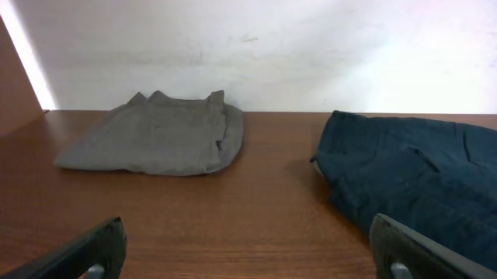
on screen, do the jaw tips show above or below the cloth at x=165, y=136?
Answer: below
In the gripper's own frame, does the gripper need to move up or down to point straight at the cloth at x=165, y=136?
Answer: down
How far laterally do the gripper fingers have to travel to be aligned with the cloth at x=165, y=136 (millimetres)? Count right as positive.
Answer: -158
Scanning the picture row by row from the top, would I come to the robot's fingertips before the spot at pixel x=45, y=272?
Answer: yes
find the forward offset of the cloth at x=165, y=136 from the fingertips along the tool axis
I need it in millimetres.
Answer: 354
